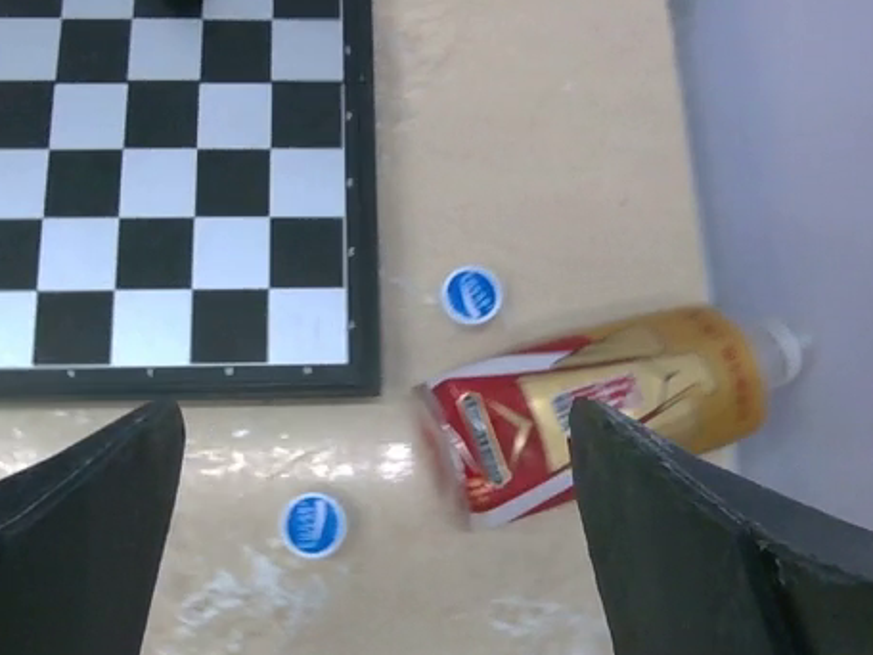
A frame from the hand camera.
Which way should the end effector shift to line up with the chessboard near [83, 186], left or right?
Left
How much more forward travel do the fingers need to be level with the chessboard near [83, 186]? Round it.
0.20 m
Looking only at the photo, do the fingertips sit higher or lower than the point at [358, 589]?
Higher
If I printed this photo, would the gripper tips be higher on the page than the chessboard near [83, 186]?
No
